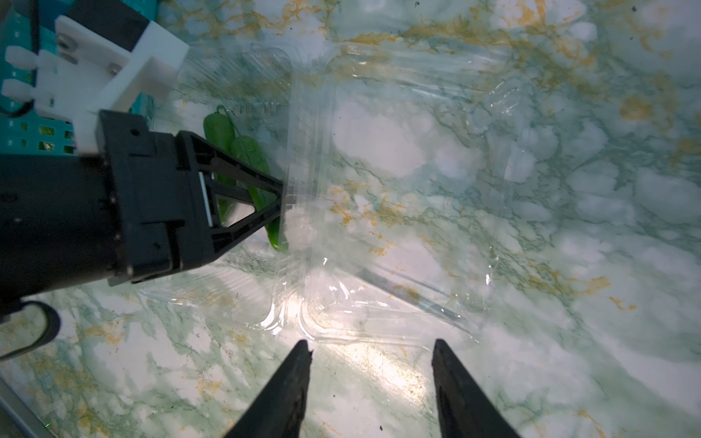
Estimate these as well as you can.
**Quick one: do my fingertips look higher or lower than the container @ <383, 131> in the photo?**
lower

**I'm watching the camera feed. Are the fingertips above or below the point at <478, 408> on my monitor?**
above

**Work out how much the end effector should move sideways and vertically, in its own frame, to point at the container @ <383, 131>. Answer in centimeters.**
1.4 to the right, then 5.8 up

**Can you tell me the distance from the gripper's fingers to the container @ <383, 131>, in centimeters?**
14.2

